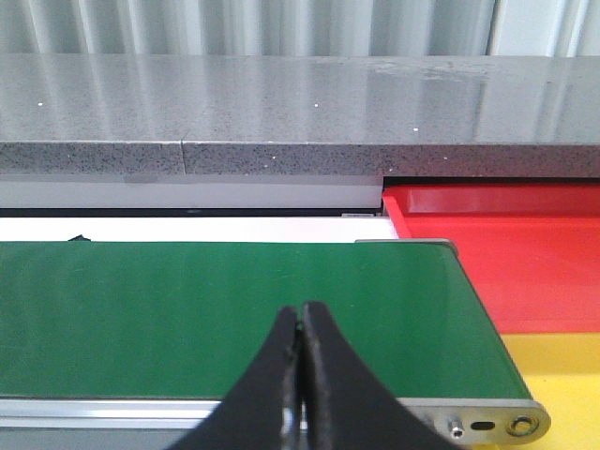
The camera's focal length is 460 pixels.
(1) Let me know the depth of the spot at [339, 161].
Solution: Approx. 50.6 centimetres.
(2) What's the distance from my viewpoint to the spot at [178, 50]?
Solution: Approx. 95.2 centimetres.
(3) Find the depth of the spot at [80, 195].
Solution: Approx. 54.2 centimetres.
